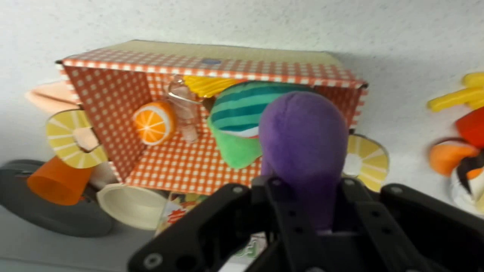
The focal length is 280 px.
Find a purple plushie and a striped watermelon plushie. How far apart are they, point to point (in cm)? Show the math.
Purple plushie: pixel (303, 139), depth ≈ 12.9 cm
Striped watermelon plushie: pixel (244, 109), depth ≈ 23.2 cm
Difference across the image ≈ 3.6 cm
Depth difference = 23.2 - 12.9 = 10.3 cm
Straight-line distance = sqrt(difference across the image^2 + depth difference^2) = sqrt(3.6^2 + 10.3^2) = 10.9 cm
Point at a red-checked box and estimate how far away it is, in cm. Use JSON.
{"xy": [181, 69], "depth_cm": 22.7}
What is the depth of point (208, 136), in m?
0.398
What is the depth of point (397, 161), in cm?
40.3
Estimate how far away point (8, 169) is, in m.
0.497
